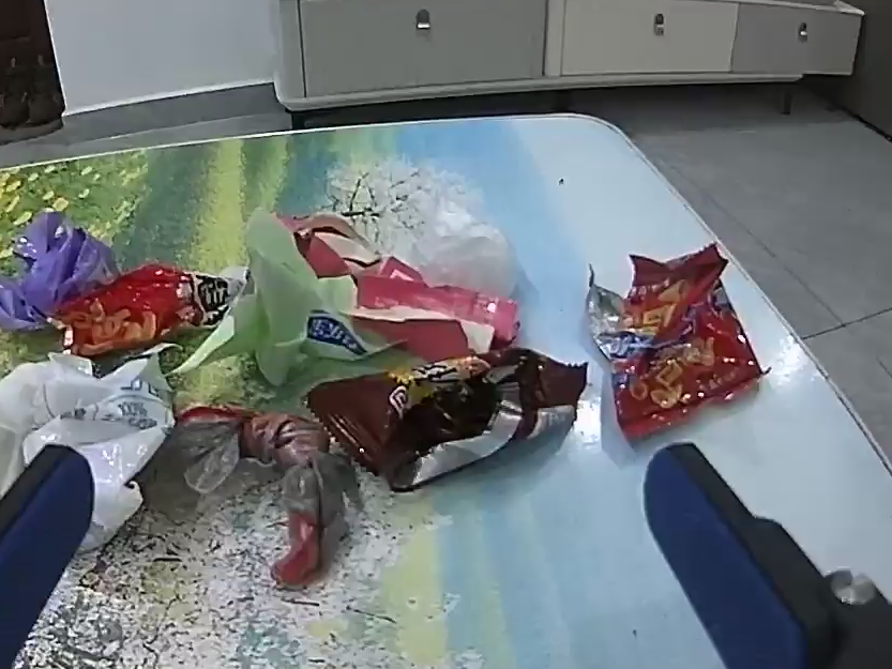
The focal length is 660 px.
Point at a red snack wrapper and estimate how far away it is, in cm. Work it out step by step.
Position in the image: (144, 304)
Opposite edges: (134, 269), (156, 342)
Size in pixels = √((156 - 134)² + (342 - 269)²) = 76 px
True size ≈ 3.5 cm
Depth = focal length × true size / size in pixels = 660 × 3.5 / 76 = 30.4 cm
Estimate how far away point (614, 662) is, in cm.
16.6
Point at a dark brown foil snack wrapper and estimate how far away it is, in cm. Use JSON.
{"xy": [418, 425], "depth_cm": 22.9}
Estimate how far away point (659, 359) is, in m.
0.25
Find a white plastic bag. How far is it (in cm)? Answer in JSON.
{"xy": [114, 421], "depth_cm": 20.9}
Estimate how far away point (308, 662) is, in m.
0.17
